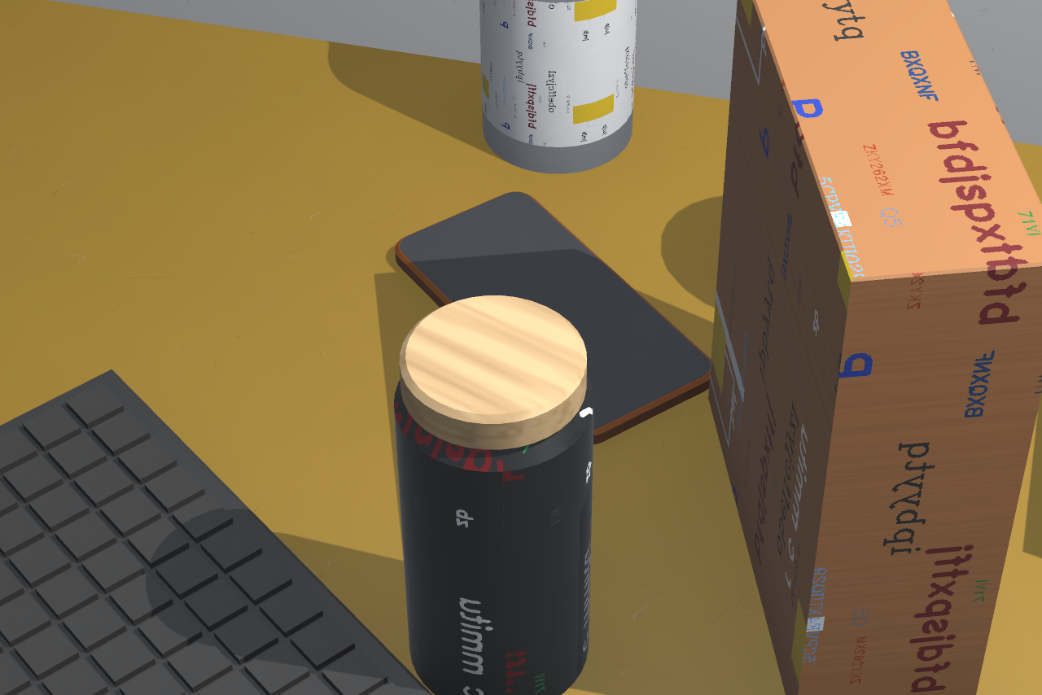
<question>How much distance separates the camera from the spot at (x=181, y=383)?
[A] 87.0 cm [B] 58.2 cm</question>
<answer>A</answer>
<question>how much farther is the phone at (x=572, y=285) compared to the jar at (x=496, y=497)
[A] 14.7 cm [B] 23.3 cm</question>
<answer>B</answer>
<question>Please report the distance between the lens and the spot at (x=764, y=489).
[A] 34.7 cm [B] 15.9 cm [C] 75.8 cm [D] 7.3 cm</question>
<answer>C</answer>
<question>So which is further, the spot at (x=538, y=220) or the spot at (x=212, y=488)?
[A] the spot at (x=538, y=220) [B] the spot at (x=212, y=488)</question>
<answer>A</answer>
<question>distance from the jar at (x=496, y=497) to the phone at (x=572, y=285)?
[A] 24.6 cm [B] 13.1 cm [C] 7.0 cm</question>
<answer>A</answer>
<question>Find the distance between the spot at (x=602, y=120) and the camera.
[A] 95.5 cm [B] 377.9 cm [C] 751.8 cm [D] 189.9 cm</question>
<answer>A</answer>
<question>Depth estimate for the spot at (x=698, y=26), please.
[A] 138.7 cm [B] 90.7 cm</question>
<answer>A</answer>
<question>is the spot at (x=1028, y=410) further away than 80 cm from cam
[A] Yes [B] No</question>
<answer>B</answer>
